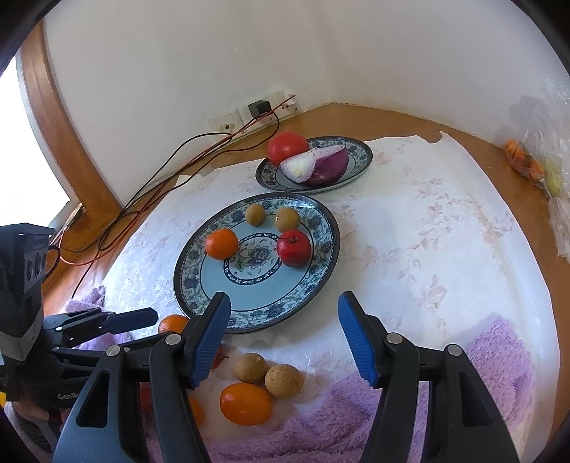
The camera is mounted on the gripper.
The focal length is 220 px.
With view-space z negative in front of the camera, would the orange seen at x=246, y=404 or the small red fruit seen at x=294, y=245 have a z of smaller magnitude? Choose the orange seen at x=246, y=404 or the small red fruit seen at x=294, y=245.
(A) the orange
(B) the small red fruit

A

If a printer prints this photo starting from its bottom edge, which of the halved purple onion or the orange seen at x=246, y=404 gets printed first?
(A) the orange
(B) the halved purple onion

A

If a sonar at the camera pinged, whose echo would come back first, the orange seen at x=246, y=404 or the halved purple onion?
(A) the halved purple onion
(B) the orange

B

